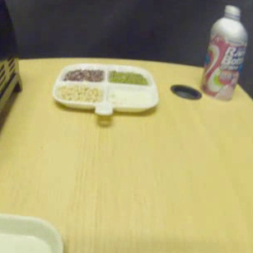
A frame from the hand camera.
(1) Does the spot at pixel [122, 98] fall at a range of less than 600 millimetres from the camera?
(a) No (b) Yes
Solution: b
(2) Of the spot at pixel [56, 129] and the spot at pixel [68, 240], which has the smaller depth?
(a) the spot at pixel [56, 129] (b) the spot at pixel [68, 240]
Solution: b
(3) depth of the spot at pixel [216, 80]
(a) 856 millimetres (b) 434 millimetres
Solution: b
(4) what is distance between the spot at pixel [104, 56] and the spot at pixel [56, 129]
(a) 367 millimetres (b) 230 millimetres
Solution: a
